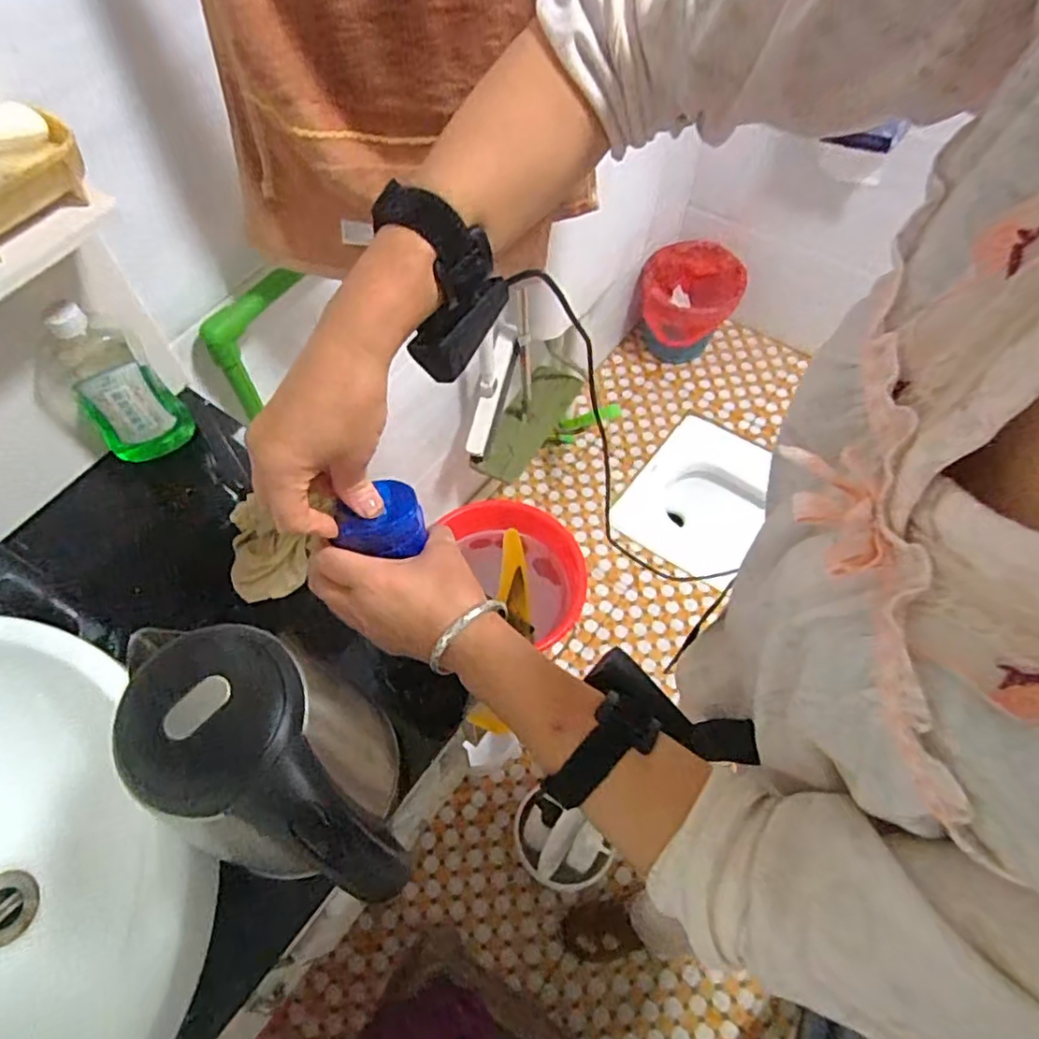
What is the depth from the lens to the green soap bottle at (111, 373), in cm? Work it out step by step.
Opposite edges: (52, 310), (167, 456)
Real span parallel to the image plane ≈ 18.2 cm
Span in pixels = √((167 − 52)² + (456 − 310)²) = 186 px
Focal length ≈ 640 px
Distance from the camera = focal length × real span / span in pixels = 640 × 18.2 / 186 = 62.6 cm
